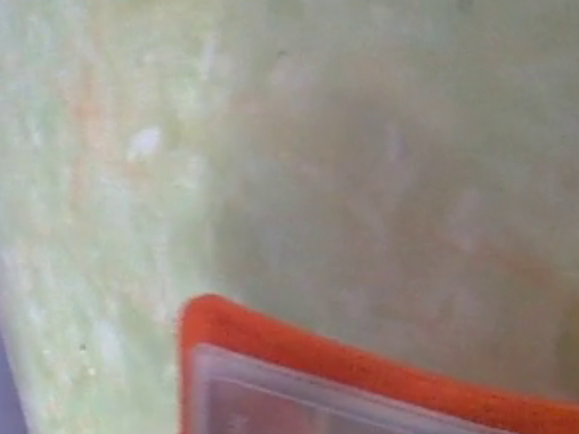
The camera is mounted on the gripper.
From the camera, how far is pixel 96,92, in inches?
~10.0in.
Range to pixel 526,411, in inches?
~4.6in.
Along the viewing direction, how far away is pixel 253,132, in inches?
~7.0in.
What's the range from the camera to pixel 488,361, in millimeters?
~131mm.
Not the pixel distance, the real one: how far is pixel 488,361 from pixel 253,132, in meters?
~0.077m.
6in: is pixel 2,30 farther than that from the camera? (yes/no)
Yes.
